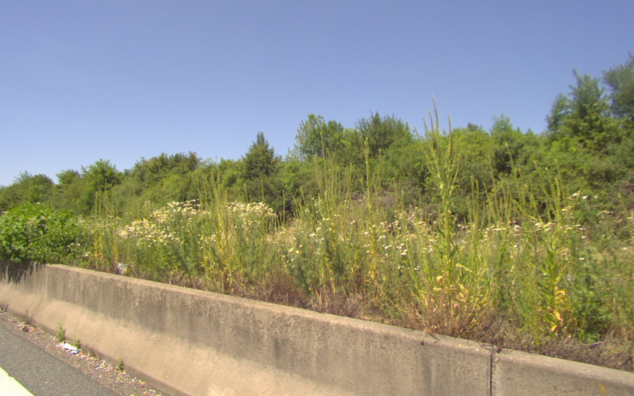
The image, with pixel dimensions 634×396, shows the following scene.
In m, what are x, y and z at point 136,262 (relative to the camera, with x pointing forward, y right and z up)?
(4.92, -2.29, -0.80)

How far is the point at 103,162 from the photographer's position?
211 feet

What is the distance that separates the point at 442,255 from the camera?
117 inches

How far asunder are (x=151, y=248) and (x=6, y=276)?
157 inches

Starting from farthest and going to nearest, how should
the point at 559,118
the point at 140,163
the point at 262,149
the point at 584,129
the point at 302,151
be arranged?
the point at 140,163 → the point at 302,151 → the point at 262,149 → the point at 559,118 → the point at 584,129

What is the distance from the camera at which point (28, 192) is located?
70121mm

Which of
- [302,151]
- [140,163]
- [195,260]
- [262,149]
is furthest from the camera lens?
[140,163]

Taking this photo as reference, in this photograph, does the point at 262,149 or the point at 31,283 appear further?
the point at 262,149

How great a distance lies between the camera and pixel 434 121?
2.62m

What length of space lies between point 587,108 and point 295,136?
104ft

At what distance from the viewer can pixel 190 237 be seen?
4.64 metres

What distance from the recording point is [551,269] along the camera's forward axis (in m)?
2.67

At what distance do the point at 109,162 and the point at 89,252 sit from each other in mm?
66709

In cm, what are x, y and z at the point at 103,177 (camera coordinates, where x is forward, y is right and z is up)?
(6298, -3452, 323)

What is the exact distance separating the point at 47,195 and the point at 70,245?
83394 millimetres

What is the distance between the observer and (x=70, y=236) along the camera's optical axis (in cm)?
622

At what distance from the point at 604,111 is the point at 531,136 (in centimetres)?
395

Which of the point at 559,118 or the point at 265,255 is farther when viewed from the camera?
the point at 559,118

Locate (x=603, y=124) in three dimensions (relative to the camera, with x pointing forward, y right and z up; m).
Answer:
(24.58, 16.19, 4.07)

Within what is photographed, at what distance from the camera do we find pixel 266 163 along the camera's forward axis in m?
39.6

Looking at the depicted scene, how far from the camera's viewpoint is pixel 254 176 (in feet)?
128

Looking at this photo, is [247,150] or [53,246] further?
[247,150]

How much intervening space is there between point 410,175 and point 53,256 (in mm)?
26412
